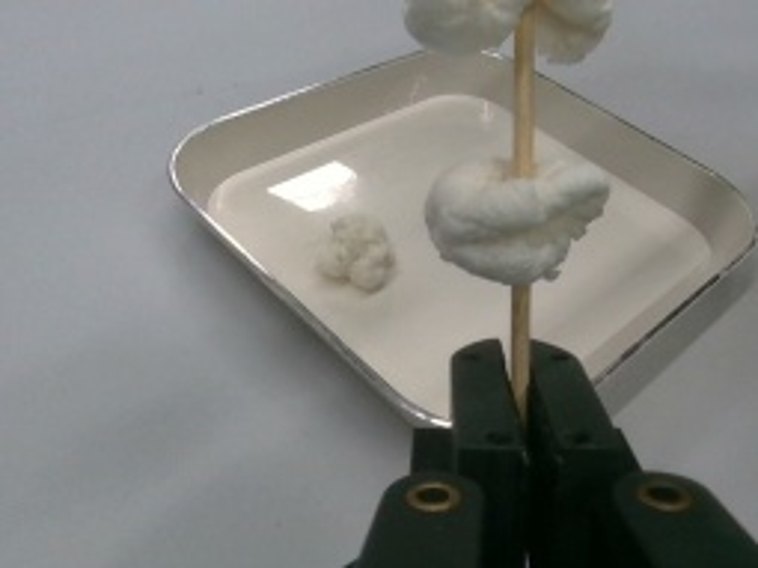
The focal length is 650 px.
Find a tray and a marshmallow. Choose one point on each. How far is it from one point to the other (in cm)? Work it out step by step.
Tray: pixel (340, 150), depth ≈ 23.7 cm
Marshmallow: pixel (506, 221), depth ≈ 6.5 cm
Difference in the image plane ≈ 7.6 cm
Depth difference = 23.7 - 6.5 = 17.2 cm
Total distance = √(difference in the image plane² + depth difference²) = √(7.6² + 17.2²) = 18.8 cm
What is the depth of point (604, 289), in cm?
20.5
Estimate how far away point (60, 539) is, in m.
0.14
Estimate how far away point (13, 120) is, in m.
0.23
